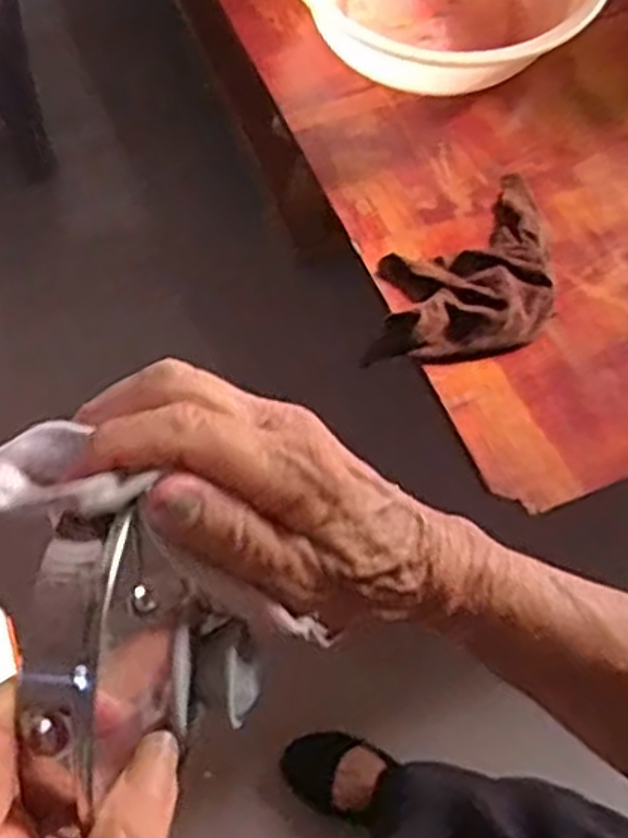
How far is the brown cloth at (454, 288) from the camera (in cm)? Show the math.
Endpoints: (376, 272), (552, 272)
Physical size ≈ 16.5 cm
Apparent size = 552 - 376 = 176 px
Focal length ≈ 940 px
Distance = focal length * physical size / apparent size = 940 * 16.5 / 176 = 88.1 cm
